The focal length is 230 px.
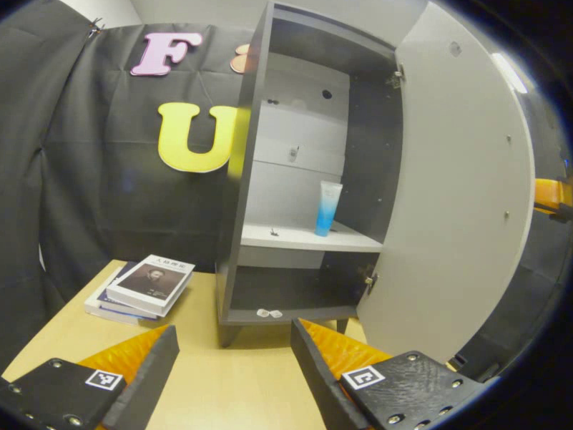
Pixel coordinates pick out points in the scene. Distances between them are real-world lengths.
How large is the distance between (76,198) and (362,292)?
3.633 feet

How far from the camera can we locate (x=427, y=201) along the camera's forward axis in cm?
43.1

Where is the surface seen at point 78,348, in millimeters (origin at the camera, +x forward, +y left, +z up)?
(273, 460, -376)

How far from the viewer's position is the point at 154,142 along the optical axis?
0.736 meters

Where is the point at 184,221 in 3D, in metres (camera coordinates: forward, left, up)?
(0.830, 0.395, -0.029)

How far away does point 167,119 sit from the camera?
0.734 m

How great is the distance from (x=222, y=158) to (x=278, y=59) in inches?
19.24

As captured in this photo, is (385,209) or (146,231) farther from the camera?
(146,231)

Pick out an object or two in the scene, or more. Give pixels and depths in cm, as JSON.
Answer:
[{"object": "cabinet", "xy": [306, 171], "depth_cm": 74.4}, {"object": "blue tube", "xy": [327, 208], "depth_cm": 53.0}, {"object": "wooden table", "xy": [212, 384], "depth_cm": 35.2}]

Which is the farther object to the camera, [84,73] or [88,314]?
[84,73]

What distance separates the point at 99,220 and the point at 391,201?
1041mm

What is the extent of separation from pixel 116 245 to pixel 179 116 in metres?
0.668

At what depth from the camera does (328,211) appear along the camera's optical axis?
0.532 m

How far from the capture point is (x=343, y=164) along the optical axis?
2.563 feet

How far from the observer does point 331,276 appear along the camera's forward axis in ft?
2.426

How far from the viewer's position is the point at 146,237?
78.9 centimetres

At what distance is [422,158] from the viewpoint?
0.445m

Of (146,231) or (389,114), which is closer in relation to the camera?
(389,114)
